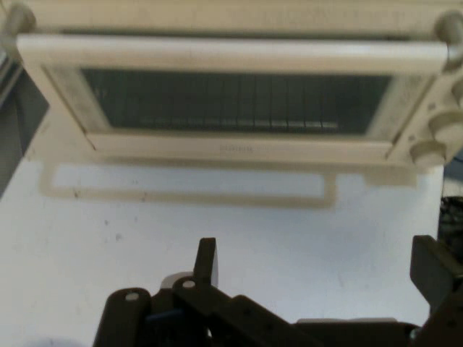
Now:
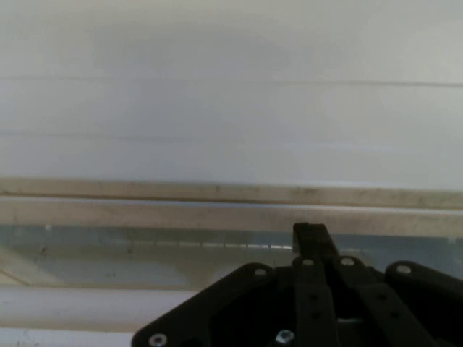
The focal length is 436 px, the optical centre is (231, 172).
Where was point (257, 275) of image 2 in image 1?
on the gripper
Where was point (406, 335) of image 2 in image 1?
on the gripper
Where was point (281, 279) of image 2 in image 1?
on the gripper
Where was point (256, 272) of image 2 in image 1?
on the gripper
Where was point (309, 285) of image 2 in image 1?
on the gripper
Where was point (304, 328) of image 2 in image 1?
on the gripper
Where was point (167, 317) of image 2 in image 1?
on the gripper
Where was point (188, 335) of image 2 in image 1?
on the gripper
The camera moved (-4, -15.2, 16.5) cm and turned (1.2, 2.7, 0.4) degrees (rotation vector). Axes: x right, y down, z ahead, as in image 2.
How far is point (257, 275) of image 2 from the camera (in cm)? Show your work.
In image 1: it moves with the camera, so can't triangulate
Depth by eye ≈ 13.1 cm
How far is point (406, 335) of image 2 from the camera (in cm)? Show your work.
In image 1: it moves with the camera, so can't triangulate
Depth by eye ≈ 9.5 cm
